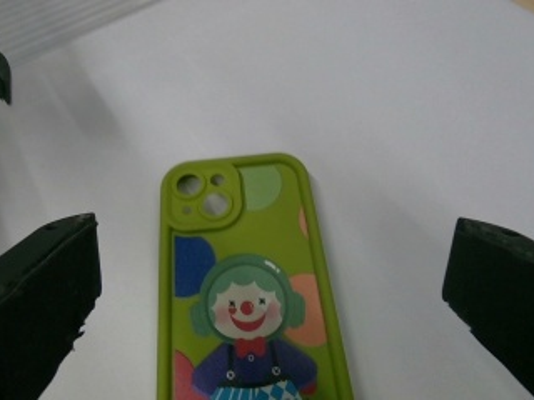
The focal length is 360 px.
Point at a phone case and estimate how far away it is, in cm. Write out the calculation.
Pixel: (251, 345)
Opposite edges: (161, 276), (327, 276)
Apparent size = 327 - 161 = 166 px
Real size ≈ 7.3 cm
Distance from the camera = focal length * real size / apparent size = 360 * 7.3 / 166 = 15.8 cm
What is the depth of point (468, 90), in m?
0.21
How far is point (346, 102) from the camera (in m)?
0.21
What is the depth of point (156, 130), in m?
0.22
